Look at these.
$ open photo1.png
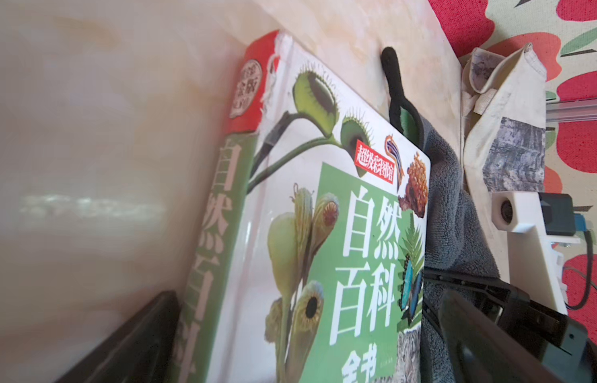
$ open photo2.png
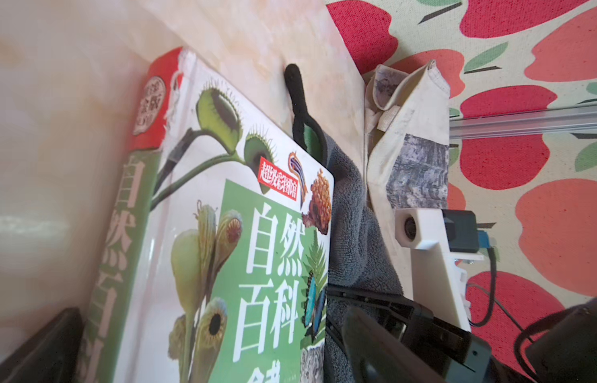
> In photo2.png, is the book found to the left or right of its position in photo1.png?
left
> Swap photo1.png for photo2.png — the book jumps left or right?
left
